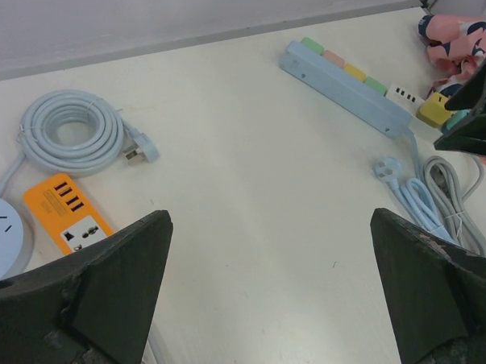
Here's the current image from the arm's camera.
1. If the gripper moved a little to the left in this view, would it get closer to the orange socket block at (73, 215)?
Yes
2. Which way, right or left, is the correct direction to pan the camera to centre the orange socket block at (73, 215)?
Left
